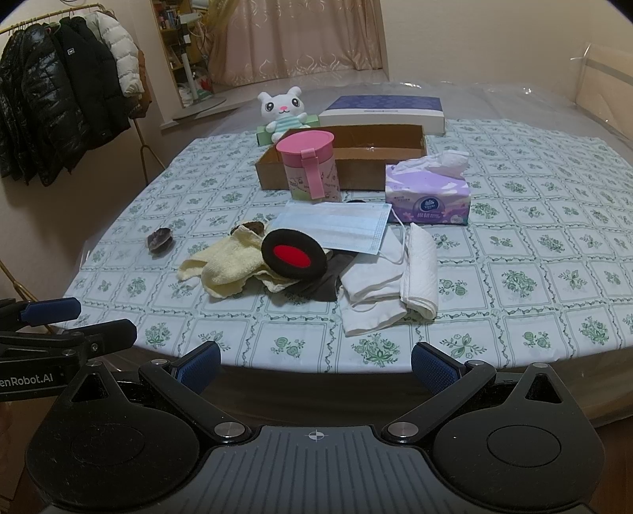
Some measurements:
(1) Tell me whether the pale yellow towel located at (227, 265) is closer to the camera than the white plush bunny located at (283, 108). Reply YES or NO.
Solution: YES.
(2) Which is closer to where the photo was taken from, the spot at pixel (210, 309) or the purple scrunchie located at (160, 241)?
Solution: The spot at pixel (210, 309).
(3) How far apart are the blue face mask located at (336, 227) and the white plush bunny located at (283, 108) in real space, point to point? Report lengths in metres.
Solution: 0.516 metres.
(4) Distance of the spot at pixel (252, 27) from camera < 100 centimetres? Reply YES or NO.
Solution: NO.
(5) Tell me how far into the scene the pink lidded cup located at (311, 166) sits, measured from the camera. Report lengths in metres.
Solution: 0.423 metres.
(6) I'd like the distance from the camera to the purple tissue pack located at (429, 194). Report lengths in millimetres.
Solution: 409 millimetres.
